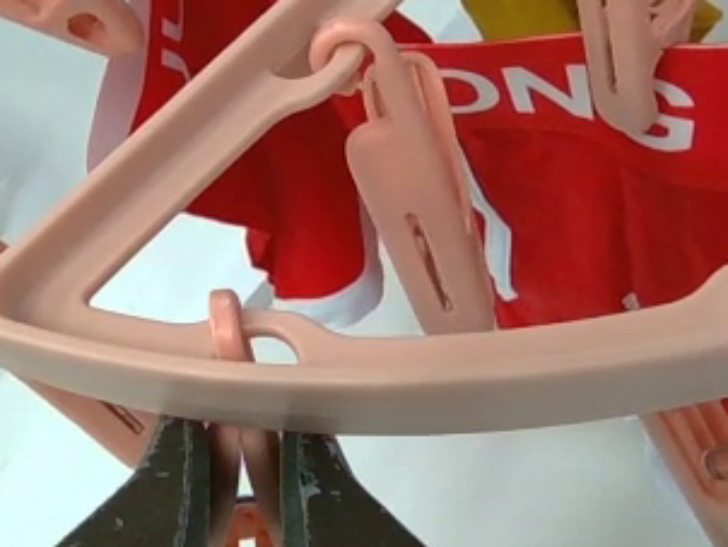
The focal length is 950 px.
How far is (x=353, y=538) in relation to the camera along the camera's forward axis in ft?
0.309

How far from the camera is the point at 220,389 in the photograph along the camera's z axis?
0.379ft

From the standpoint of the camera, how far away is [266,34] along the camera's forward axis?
0.132 metres

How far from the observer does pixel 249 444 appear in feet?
0.411

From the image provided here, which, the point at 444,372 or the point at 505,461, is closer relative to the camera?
the point at 444,372

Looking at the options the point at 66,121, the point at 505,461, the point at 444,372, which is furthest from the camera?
the point at 66,121

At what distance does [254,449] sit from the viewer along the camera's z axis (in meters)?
0.125

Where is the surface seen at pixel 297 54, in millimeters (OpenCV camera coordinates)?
(-9, -30, 134)

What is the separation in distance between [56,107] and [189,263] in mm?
207

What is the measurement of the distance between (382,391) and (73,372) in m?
0.040

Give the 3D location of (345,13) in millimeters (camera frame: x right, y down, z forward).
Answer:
(-3, -36, 134)

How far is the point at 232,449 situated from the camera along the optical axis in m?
0.125

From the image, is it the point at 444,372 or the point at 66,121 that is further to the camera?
the point at 66,121

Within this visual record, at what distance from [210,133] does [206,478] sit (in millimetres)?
49

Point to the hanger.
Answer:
(594, 386)

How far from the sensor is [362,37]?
0.425 ft

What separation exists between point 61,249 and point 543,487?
0.357m

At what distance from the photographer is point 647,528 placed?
0.426m
